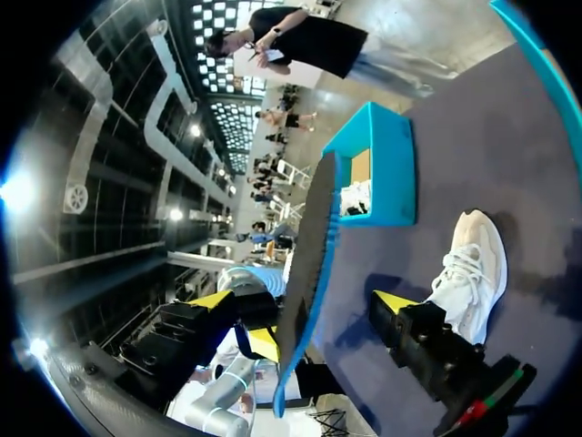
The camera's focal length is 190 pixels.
Compared with the teal box at column 377, row 164, is the spot at pixel column 174, row 249 farther from the camera?
yes
Compared with the spot at pixel column 271, row 145, is the spot at pixel column 171, row 146 farther from the camera?
no
Compared with the spot at pixel column 330, row 286, is the spot at pixel column 415, row 150 farther from the camera?
no
does the spot at pixel column 236, row 137 exceed 3.4 m in distance from the camera
yes
camera to the spot at pixel column 252, row 124 distance pls
[meters]
6.50
How far is the spot at pixel column 236, row 137 to the teal box at column 377, row 164? [meters]
7.72
Taking depth into account, what's the distance between the spot at pixel column 252, row 124 and the spot at pixel column 415, row 150? [meters]
7.46
